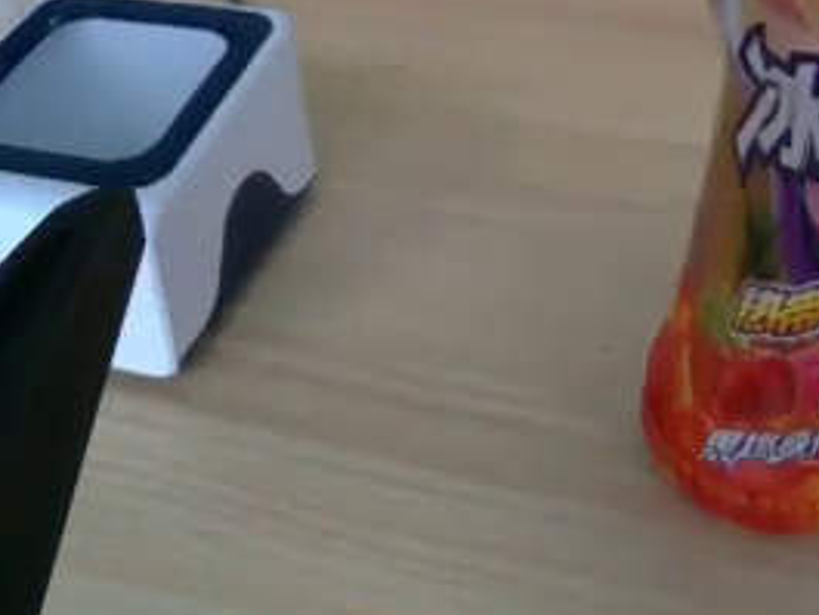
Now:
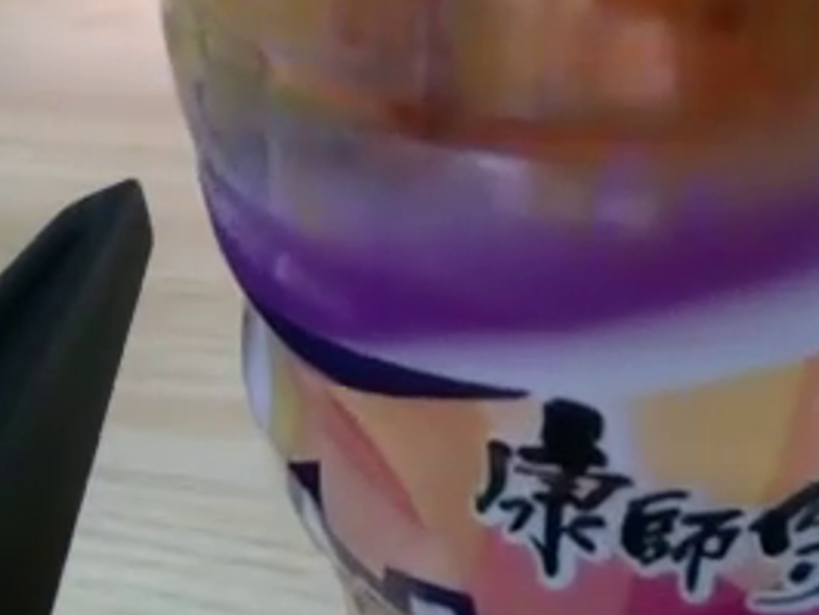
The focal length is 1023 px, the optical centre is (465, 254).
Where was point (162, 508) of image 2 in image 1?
[487, 240]
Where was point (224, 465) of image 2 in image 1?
[524, 220]
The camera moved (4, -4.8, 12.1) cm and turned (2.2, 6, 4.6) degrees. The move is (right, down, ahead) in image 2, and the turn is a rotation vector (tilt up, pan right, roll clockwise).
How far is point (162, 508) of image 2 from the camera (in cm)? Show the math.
In image 1: (487, 240)
Lens distortion: small
Corrected for the turn = (487, 240) rotated by (-2.2, -6, -4.6) degrees = (380, 282)
Disparity in y = 282 - 508 = -226 px
Pixels from centre = 282 - 254 = 28 px
Depth = (focal length × move down - pixels from centre × move ahead) / disparity = (1023 × (-4.8) - 28 × 12.1) / (-226) = (-4910.4 - 338.8) / (-226) = -5249.2 / (-226) = 23.2 cm
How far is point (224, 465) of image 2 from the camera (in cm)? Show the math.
In image 1: (524, 220)
Lens distortion: small
Corrected for the turn = (524, 220) rotated by (-2.2, -6, -4.6) degrees = (416, 259)
Disparity in y = 259 - 465 = -206 px
Pixels from centre = 259 - 254 = 5 px
Depth = (focal length × move down - pixels from centre × move ahead) / disparity = (1023 × (-4.8) - 5 × 12.1) / (-206) = (-4910.4 - 60.5) / (-206) = -4970.9 / (-206) = 24.1 cm
